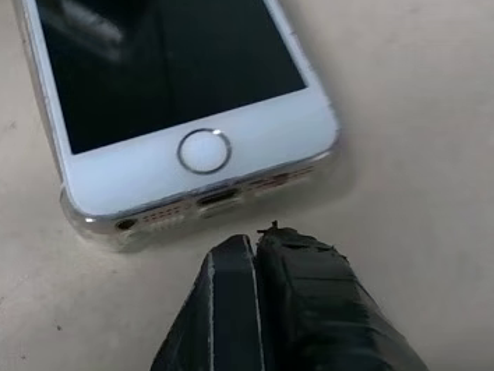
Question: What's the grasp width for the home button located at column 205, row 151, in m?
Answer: Around 0.010 m across.

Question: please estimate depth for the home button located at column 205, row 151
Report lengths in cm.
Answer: About 10.9 cm.

